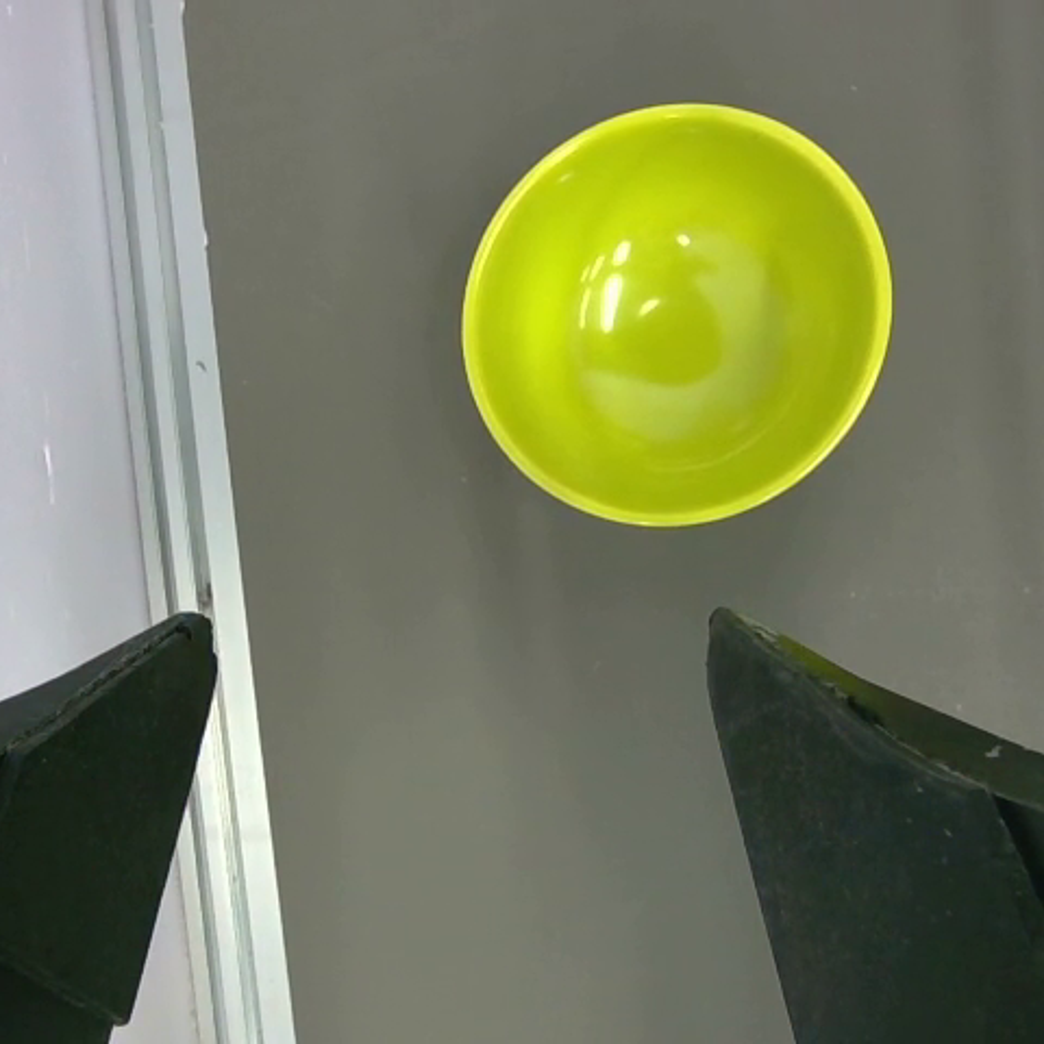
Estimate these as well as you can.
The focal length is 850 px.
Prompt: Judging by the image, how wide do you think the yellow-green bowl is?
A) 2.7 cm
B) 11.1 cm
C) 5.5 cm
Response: B

